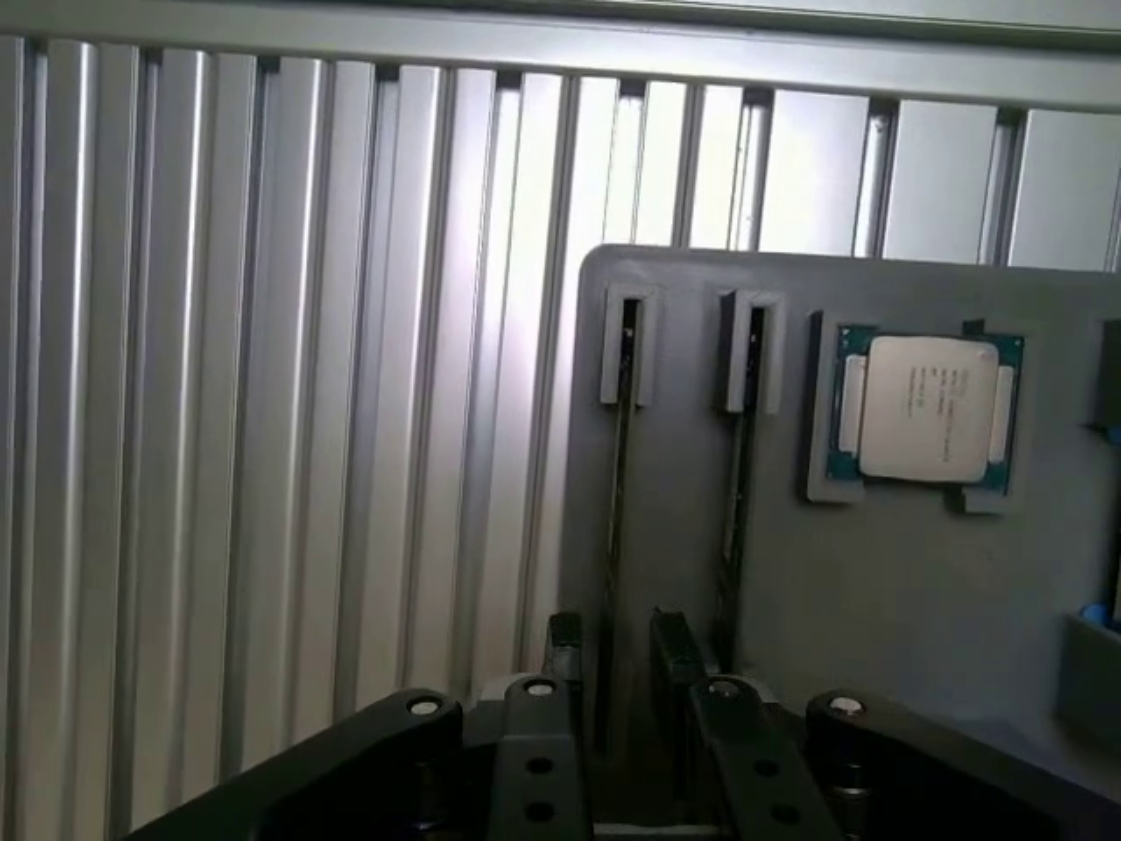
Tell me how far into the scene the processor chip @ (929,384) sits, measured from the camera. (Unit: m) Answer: Estimated at 0.200 m.
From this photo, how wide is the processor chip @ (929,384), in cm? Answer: I'd put it at 3.8 cm.
